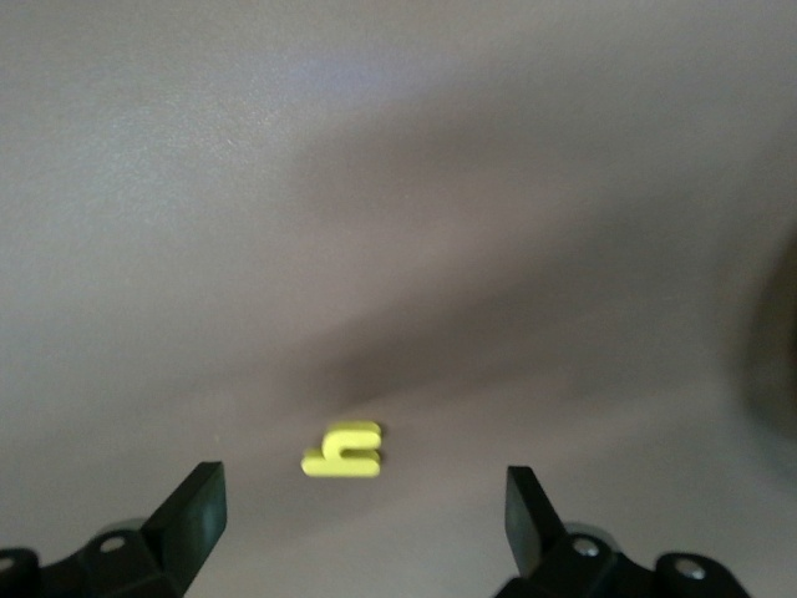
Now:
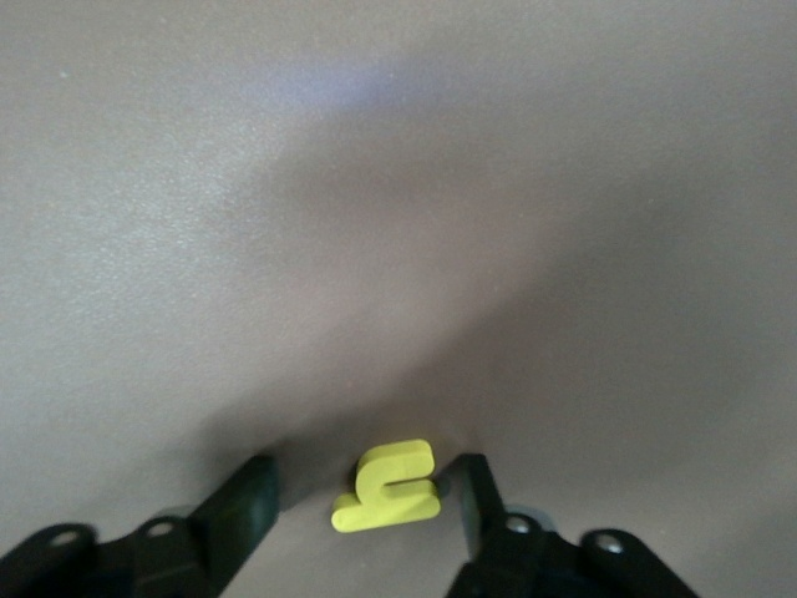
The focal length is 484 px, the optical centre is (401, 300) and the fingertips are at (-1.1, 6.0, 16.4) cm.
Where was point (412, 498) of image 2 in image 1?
[361, 462]
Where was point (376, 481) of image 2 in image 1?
[336, 445]
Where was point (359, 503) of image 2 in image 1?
[323, 458]
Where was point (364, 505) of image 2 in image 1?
[326, 459]
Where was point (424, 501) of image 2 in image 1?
[369, 465]
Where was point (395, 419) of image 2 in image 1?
[357, 400]
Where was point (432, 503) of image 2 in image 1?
[374, 467]
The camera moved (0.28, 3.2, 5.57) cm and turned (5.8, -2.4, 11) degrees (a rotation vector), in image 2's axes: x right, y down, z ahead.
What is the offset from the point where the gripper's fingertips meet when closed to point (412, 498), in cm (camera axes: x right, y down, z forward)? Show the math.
Same point in image 1: (361, 462)
Lens distortion: small
Corrected for the turn = (361, 462) rotated by (-5.8, 2.4, -11) degrees = (418, 521)
Parallax in y = 521 - 498 = 23 px
Pixels from centre = 521 - 300 = 221 px
Depth = (focal length × move down - pixels from centre × move ahead) / parallax = (484 × 3.2 - 221 × 5.57) / 23 = (1548.8 - 1230.97) / 23 = 317.83 / 23 = 13.8 cm
Right of the camera = (x - centre x) × depth / focal length = (412 - 401) × 13.8 / 484 = 0.3 cm
Down from the camera = (y - centre y) × depth / focal length = (498 - 300) × 13.8 / 484 = 5.6 cm
Offset = (right, down, depth) - fingertips = (0.3, 5.6, 13.8) - (-1.1, 6.0, 16.4) = (1.4, -0.4, -2.6) cm
If I closed now, would that point be between the fingertips? yes
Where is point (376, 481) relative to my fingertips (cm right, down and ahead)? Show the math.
Same point in image 1: (336, 445)
Lens distortion: small
Corrected for the turn = (336, 445) rotated by (-5.8, 2.4, -11) degrees = (389, 508)
Parallax in y = 508 - 481 = 27 px
Pixels from centre = 508 - 300 = 208 px
Depth = (focal length × move down - pixels from centre × move ahead) / parallax = (484 × 3.2 - 208 × 5.57) / 27 = (1548.8 - 1158.56) / 27 = 390.24 / 27 = 14.5 cm
Right of the camera = (x - centre x) × depth / focal length = (376 - 401) × 14.5 / 484 = -0.7 cm
Down from the camera = (y - centre y) × depth / focal length = (481 - 300) × 14.5 / 484 = 5.4 cm
Offset = (right, down, depth) - fingertips = (-0.7, 5.4, 14.5) - (-1.1, 6.0, 16.4) = (0.4, -0.6, -1.9) cm
If I closed now, would that point be between the fingertips? yes
